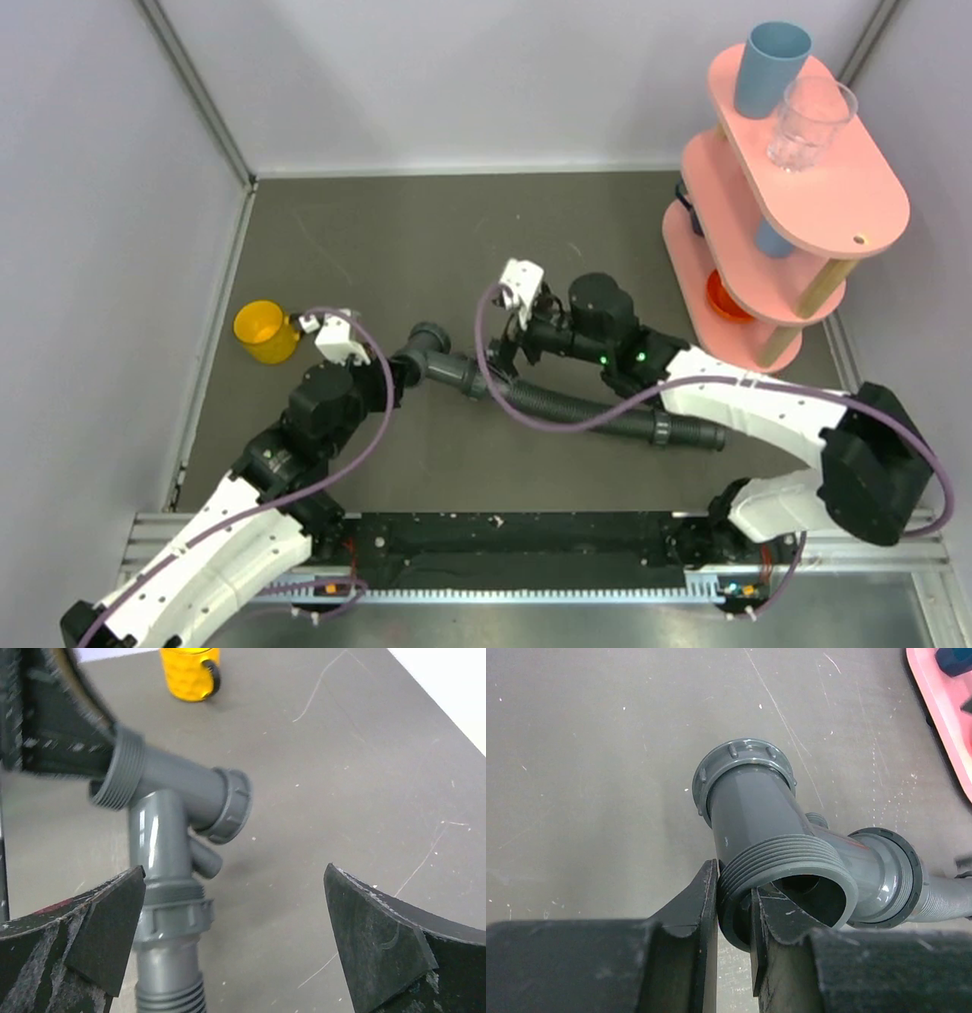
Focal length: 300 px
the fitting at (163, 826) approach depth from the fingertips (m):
0.049
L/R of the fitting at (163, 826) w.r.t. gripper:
left
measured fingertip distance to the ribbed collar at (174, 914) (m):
0.060
